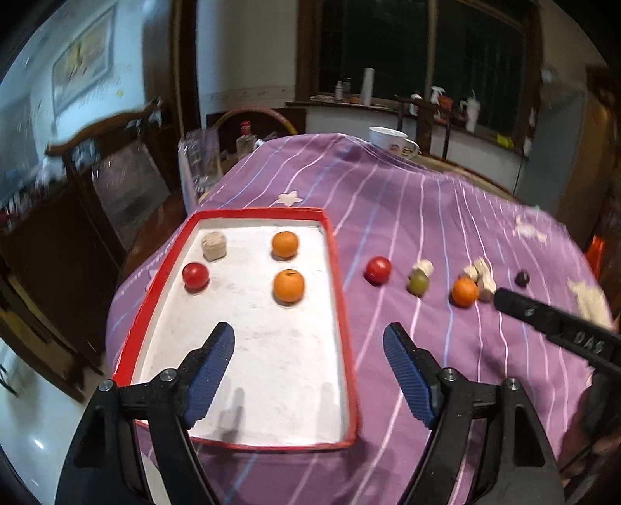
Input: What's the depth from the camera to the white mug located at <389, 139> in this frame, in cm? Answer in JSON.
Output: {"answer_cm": 52.5}
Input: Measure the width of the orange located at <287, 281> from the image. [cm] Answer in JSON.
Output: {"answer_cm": 3.2}
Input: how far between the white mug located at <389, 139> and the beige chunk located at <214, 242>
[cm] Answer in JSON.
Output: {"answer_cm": 49.5}
